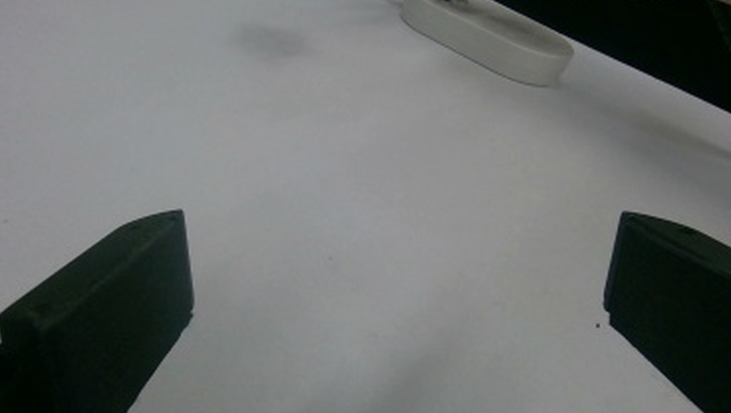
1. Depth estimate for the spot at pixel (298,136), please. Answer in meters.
0.255 m
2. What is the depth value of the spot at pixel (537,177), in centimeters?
29.0 cm
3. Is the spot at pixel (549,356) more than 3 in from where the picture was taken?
Yes
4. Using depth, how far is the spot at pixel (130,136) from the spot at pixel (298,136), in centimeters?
9.0 cm
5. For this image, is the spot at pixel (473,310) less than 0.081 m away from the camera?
No
